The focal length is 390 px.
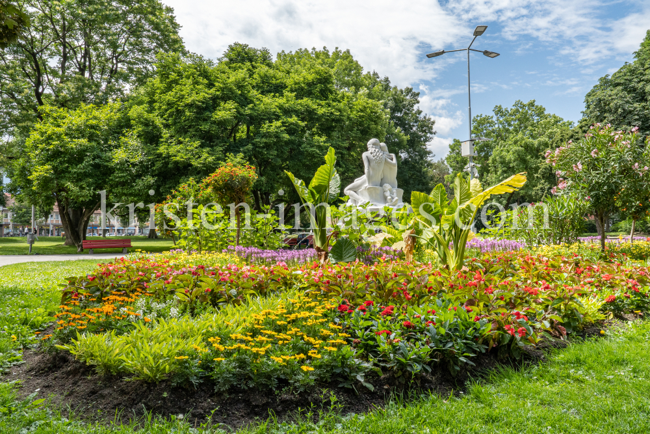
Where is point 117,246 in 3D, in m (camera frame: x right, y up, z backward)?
(-9.41, -1.33, -17.53)

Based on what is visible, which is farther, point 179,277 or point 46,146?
point 46,146

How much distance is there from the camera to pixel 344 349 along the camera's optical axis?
3.04 meters

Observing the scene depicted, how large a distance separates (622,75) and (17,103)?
35.5 meters

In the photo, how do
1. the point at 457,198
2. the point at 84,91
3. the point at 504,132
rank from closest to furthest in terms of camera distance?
1. the point at 457,198
2. the point at 84,91
3. the point at 504,132

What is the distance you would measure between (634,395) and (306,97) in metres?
20.8

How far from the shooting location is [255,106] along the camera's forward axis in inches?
809

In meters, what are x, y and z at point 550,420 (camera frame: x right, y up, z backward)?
(1.55, -1.39, -2.66)

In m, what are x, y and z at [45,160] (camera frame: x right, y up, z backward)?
(-12.65, 2.56, -17.53)

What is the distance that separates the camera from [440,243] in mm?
6629

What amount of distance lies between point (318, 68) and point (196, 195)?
13271 mm

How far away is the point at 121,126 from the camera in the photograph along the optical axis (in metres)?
20.6

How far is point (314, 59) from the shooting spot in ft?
91.9

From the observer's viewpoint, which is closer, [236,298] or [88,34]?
[236,298]

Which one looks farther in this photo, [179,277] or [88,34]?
[88,34]

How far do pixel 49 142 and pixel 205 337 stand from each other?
62.4 feet

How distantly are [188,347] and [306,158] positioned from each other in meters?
18.2

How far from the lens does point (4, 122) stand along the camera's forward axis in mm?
21188

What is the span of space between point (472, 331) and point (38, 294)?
651 cm

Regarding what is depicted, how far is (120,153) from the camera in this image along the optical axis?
1802 cm

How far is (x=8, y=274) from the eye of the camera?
28.9 ft

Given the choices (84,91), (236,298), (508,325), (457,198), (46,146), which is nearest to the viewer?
(508,325)

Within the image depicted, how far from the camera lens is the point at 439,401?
2.89 meters
